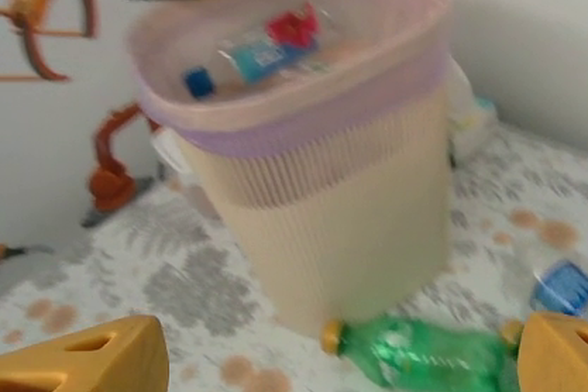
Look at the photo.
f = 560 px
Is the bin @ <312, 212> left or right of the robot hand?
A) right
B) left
B) left

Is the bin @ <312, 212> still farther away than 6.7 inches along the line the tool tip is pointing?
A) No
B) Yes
B) Yes

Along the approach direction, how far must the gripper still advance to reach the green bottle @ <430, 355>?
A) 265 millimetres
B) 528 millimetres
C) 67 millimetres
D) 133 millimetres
A) 265 millimetres

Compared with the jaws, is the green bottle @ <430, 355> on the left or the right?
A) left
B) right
B) right

